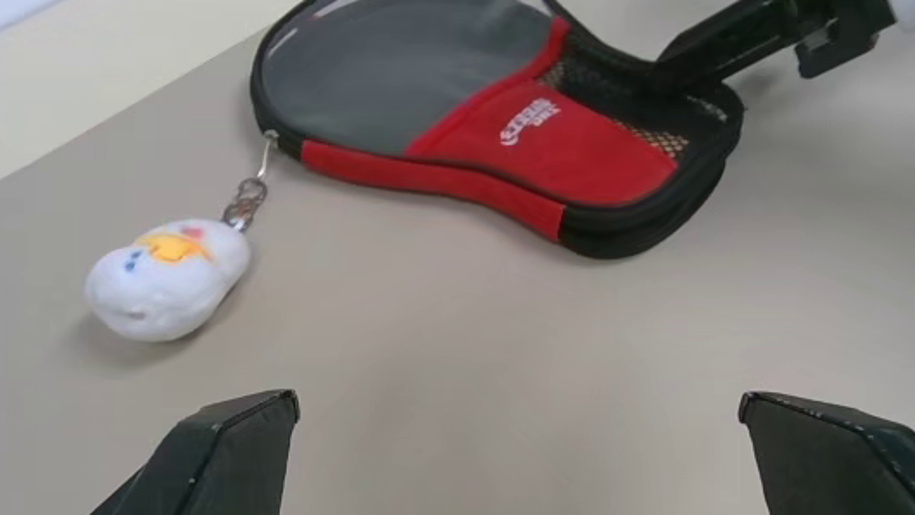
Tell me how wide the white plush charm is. 0.046 m
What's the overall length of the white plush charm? 0.068 m
